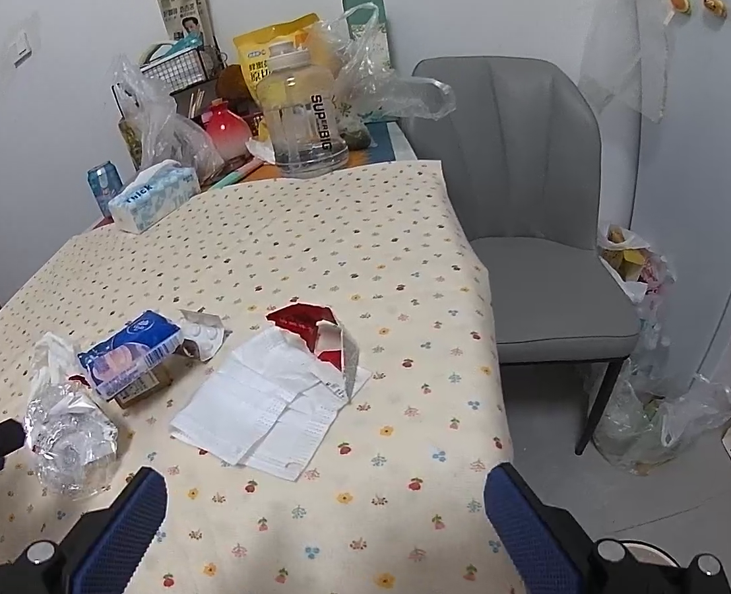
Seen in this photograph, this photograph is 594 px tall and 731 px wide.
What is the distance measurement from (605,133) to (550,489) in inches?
38.99

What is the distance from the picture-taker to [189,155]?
706 mm

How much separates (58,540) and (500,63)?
116.2 centimetres

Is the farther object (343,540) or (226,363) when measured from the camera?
(226,363)

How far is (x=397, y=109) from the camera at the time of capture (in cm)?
64.1

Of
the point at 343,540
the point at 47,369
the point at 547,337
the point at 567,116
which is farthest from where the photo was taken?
the point at 567,116

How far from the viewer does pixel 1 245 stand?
3.866ft

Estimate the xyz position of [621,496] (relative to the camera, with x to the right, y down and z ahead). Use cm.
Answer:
(67.9, 47.5, 79.6)

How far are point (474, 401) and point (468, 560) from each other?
0.322 ft

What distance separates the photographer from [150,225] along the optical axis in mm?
578

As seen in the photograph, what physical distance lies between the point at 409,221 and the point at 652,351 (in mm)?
915

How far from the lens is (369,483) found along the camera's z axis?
19.6 centimetres

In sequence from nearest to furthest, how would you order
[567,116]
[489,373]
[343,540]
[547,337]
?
[343,540] < [489,373] < [547,337] < [567,116]

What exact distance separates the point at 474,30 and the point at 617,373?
0.879 metres

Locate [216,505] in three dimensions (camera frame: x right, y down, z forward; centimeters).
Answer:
(-8.1, 11.4, 19.1)

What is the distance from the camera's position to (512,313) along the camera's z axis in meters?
0.753

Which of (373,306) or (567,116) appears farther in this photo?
(567,116)

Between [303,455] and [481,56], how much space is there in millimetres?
1039

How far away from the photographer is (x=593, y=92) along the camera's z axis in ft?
2.921

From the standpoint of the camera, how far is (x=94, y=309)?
39.8 centimetres

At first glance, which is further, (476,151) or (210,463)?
(476,151)

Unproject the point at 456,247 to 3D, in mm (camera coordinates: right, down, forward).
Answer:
(89, -50, 388)

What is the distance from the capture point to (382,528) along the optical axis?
17.4 centimetres
